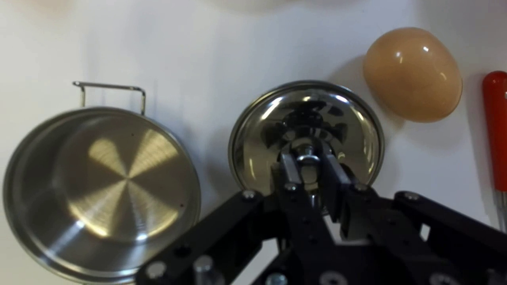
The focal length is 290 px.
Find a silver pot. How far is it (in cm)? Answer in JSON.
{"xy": [29, 234], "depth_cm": 15.4}
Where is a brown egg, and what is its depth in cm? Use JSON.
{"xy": [413, 75], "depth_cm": 15.7}
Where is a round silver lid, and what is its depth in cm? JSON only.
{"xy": [255, 134], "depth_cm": 17.4}
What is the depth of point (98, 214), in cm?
18.0
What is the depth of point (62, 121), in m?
0.148
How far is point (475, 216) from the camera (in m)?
0.216
